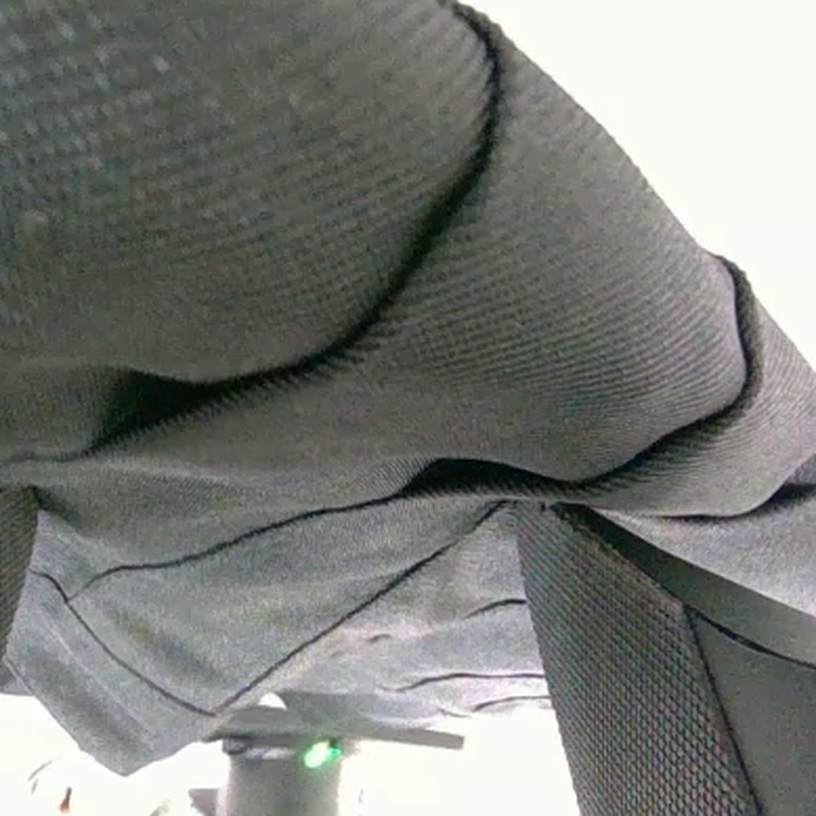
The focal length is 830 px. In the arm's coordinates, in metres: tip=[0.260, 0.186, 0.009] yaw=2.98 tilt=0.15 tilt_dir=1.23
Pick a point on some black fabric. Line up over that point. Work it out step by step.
Black fabric: pixel (131, 204)
Going straight down, the gripper lands at: (273, 492)
Gap right in the picture ≈ -0.008 m
Gap up in the picture ≈ 0.086 m
Picture right, in the arm's axes = (cos(yaw), sin(yaw)) = (cos(2.98), sin(2.98)) = (-0.987, 0.161)
Picture up, in the arm's axes = (-sin(yaw), cos(yaw)) = (-0.161, -0.987)
Move = gap right × picture right + gap up × picture up = -0.008 × (-0.987, 0.161) + 0.086 × (-0.161, -0.987) = (-0.006, -0.086) m
New position = tip + move = (0.260, 0.186) + (-0.006, -0.086) = (0.254, 0.100) m
Distance to move = √((-0.006)² + (-0.086)²) = 0.086 m
Lined up already (within 0.02 m)? 0.086 ≥ 0.02, so no
